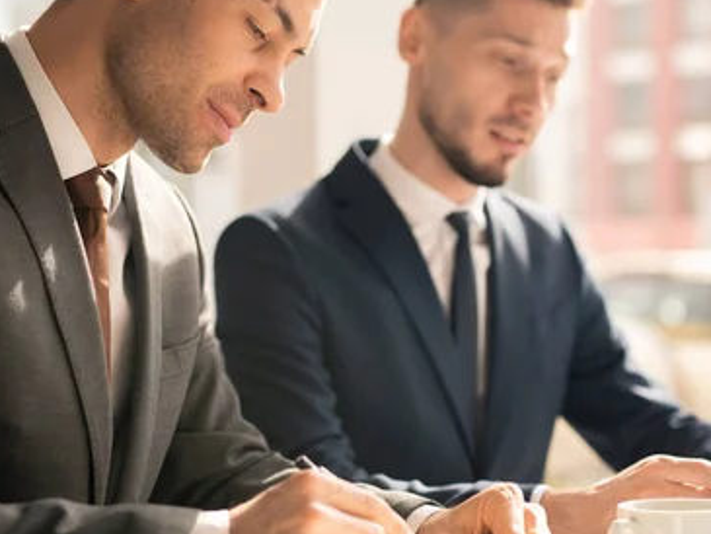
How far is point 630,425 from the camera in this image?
2568 mm

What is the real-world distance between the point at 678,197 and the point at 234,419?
1.75 m

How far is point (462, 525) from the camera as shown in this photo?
1.50 meters

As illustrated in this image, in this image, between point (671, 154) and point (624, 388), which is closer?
point (624, 388)

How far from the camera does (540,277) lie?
2660mm

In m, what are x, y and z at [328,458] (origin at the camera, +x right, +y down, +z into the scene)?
(-0.04, 0.29, 2.22)

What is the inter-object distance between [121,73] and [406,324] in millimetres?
919

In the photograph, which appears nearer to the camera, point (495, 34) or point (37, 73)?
point (37, 73)

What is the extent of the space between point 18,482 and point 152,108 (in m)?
0.46

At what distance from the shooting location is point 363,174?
261 centimetres

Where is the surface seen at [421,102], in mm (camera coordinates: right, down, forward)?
(124, -309, 2729)

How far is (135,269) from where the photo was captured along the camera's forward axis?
176cm

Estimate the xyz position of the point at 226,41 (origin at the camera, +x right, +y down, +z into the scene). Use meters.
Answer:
(-0.15, -0.26, 1.71)

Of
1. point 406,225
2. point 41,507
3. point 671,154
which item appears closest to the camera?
point 41,507

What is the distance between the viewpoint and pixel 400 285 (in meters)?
2.50

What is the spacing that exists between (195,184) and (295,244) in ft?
5.34

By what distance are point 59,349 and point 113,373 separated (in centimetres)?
16

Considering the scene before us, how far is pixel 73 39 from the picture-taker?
1.71m

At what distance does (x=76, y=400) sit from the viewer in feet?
5.22

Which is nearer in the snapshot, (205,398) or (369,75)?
(205,398)

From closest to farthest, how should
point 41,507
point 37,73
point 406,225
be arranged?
point 41,507
point 37,73
point 406,225

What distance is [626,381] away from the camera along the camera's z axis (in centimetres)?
265

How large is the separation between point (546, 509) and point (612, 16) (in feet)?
6.65
